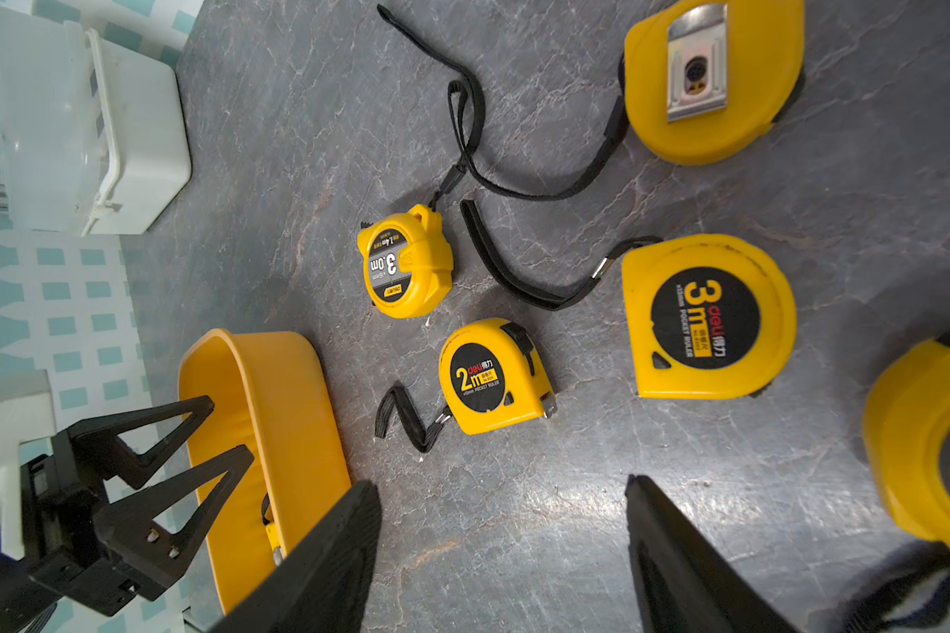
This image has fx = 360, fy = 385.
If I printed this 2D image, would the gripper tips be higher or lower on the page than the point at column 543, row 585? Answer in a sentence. The gripper tips are higher in the 2D image.
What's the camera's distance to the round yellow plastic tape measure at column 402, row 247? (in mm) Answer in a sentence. The range from the camera to the round yellow plastic tape measure at column 402, row 247 is 203 millimeters.
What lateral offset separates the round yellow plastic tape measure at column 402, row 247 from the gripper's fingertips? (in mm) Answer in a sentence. Taken left-right from the claw, the round yellow plastic tape measure at column 402, row 247 is located 57 millimeters left.
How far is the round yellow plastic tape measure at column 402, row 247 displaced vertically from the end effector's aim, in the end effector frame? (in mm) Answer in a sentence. On the wrist cam picture, the round yellow plastic tape measure at column 402, row 247 is away from where the fingers aim, vertically, by 26 millimeters up.
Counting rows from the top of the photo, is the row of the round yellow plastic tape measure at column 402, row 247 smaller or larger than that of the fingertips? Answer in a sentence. The row number is smaller for the round yellow plastic tape measure at column 402, row 247.
